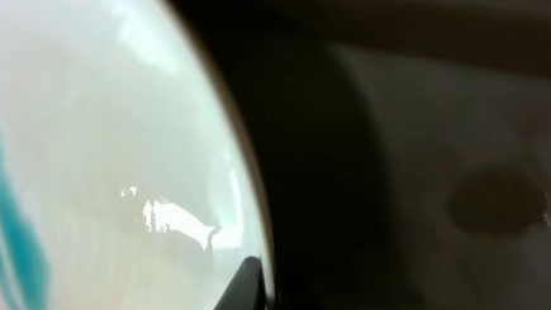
Q: hey which is further back, the plate located at column 60, row 153 or the wet tray located at column 476, row 280
A: The plate is deeper.
Q: Of the two, the spot at pixel column 99, row 93 and the spot at pixel column 544, row 18, which one is farther back?
A: Looks like the spot at pixel column 99, row 93.
Q: the camera and the spot at pixel column 72, row 91 more than 2.5 inches apart?
A: Yes.
Q: Which has more distance from the camera: the spot at pixel column 34, row 272 or the spot at pixel column 533, row 273?
A: The spot at pixel column 34, row 272 is deeper.
Q: What distance is the spot at pixel column 85, row 89 from the camera at? No need to be exact.
A: Maybe 5 inches.
Q: What's the depth to the spot at pixel column 41, row 37? No need to be exact.
A: Around 5 inches.
